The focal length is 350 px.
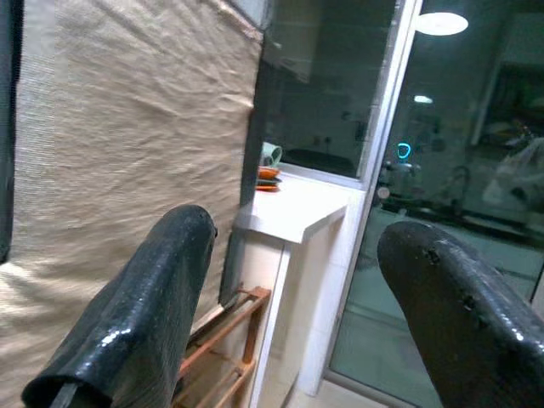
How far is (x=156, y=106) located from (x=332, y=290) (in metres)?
0.950

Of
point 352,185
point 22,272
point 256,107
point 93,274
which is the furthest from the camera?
point 352,185

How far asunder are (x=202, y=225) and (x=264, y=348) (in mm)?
737

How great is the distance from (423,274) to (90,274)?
0.984ft

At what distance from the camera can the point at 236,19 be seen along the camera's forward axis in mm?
413

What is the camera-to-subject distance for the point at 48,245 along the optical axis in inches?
10.43

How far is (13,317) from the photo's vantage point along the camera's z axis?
0.258 m

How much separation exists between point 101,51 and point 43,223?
0.142 metres

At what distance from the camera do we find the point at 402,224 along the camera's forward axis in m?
0.092

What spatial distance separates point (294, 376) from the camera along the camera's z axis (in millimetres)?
1112

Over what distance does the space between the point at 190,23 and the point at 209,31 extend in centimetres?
3.2

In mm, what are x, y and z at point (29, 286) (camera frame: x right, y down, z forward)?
(-184, 68, 262)

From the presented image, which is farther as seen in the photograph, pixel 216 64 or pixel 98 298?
pixel 216 64

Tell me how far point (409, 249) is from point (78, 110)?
0.877 feet

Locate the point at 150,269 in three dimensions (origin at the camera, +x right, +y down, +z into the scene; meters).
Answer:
(-0.022, 0.013, 0.064)

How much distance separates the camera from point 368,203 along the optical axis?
1.120 meters

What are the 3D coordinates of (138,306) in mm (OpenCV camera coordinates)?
(-22, 18, 58)

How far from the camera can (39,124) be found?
246 millimetres

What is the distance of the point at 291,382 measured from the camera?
1090 millimetres

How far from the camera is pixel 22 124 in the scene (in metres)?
0.243

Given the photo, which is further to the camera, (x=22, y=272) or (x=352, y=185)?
(x=352, y=185)

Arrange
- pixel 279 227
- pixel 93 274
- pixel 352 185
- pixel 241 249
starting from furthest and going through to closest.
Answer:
pixel 352 185 > pixel 279 227 > pixel 241 249 > pixel 93 274

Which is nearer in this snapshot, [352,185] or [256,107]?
[256,107]
